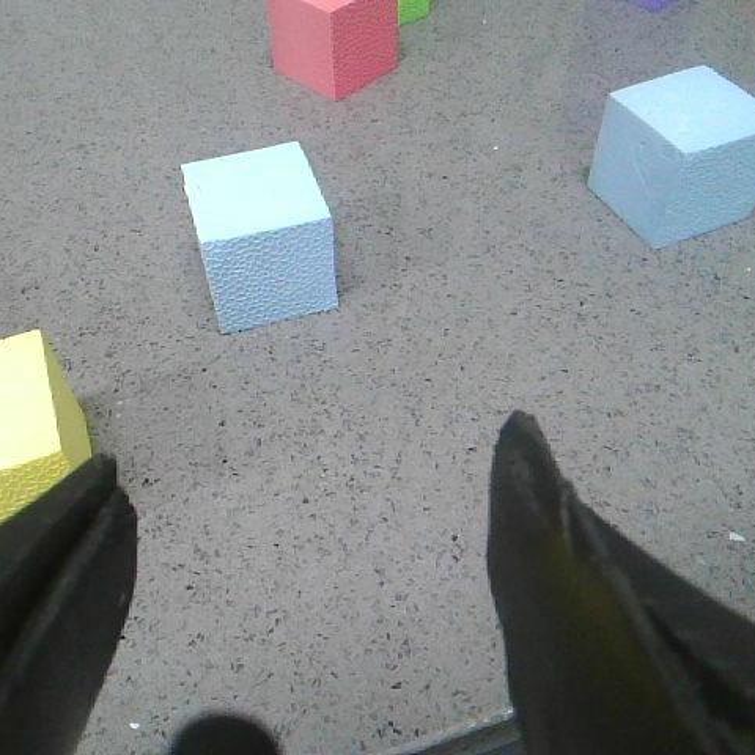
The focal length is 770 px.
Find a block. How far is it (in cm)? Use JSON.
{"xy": [688, 150], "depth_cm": 35.7}
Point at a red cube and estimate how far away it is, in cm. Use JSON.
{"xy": [334, 46], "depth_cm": 47.9}
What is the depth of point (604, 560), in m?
0.084
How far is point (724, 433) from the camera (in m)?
0.324
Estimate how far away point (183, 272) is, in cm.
40.9
